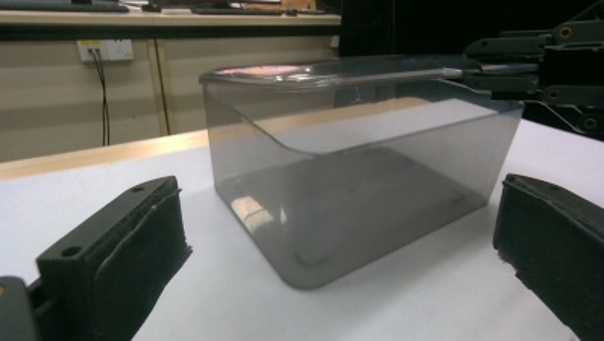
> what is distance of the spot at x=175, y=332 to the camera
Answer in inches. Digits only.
7.0
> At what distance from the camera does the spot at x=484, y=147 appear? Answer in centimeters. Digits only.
24.7
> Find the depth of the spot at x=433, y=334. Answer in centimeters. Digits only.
18.6
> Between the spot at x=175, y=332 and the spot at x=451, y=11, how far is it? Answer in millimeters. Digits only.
1480
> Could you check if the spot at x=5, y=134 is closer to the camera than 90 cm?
No.
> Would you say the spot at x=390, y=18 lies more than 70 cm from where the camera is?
Yes.
